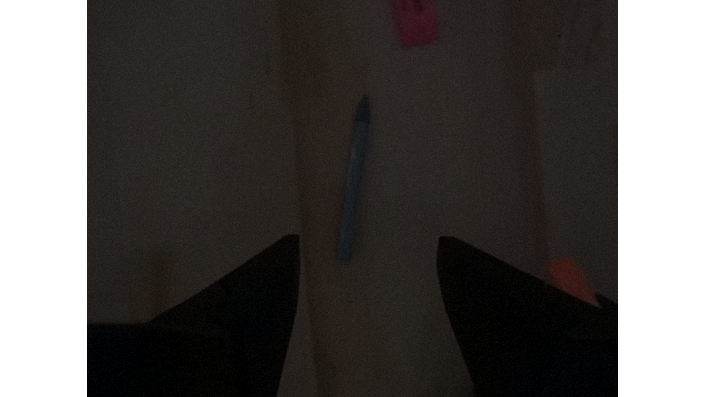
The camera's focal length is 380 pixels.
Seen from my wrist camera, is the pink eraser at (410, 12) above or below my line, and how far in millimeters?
up by 78 mm
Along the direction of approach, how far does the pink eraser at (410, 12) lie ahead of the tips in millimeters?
132 mm
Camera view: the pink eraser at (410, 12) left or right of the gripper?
right
